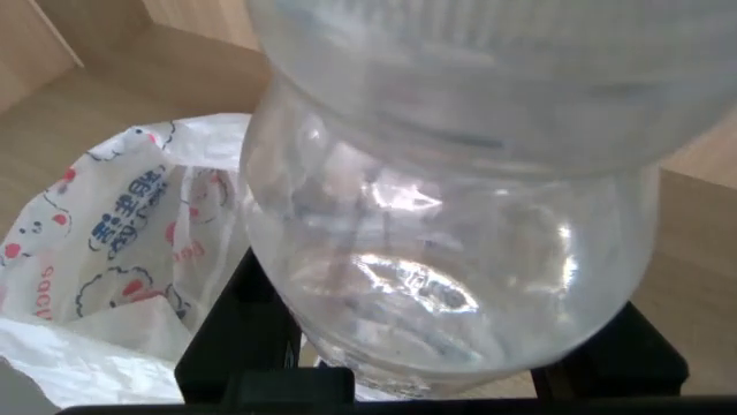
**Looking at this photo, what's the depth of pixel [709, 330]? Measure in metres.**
Roughly 0.335 metres from the viewpoint.

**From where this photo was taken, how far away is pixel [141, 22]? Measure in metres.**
0.633 metres.

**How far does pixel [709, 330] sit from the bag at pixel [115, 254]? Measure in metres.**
My estimate is 0.565 metres.

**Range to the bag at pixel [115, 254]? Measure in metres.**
It's about 0.379 metres away.

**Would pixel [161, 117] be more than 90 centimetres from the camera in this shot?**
Nope.

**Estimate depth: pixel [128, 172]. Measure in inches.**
Somewhere near 16.0 inches.

